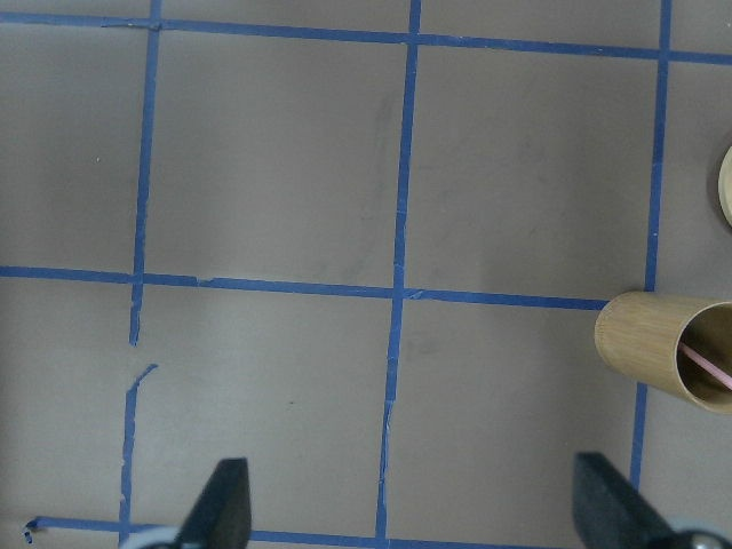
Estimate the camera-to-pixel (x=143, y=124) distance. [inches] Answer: It's about 19.6 inches away.
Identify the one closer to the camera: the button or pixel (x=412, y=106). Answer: I can't find the button in this picture.
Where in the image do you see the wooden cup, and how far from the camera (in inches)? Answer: (x=668, y=348), 15.0 inches
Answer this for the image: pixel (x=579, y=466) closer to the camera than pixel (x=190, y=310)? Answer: Yep.
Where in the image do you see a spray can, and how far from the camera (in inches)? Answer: This image doesn't seem to have a spray can in it.
